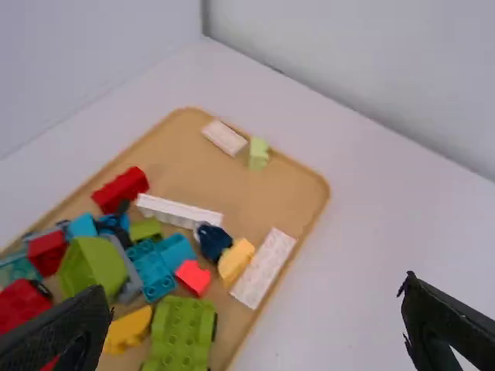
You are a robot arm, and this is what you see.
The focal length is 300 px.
Q: Can you tell me which way the gripper should slide sideways to avoid the yellow brick seen at [236, 262]?
A: right
Q: Is it the pale green block seen at [259, 153] or the yellow curved block seen at [129, 328] that is farther from the gripper's fingertips?
A: pale green block
Q: is the small white brick seen at [225, 138] left of my fingertips? Return a boolean.
A: True
Q: To land on the long white brick seen at [179, 211], should the small white brick seen at [225, 138] move up or down on screen?
A: down
